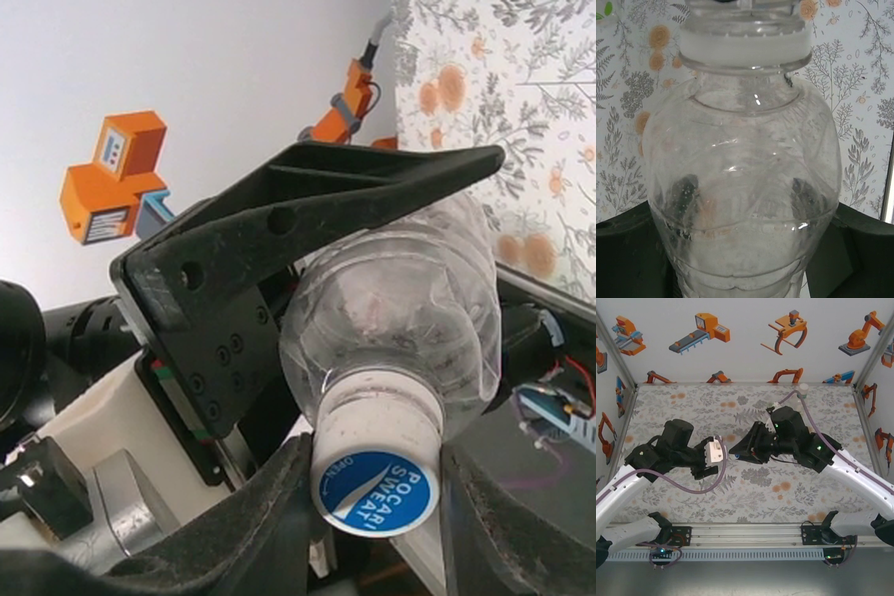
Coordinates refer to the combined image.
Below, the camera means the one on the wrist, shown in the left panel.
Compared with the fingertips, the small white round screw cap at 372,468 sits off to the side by 0.1 centimeters left.
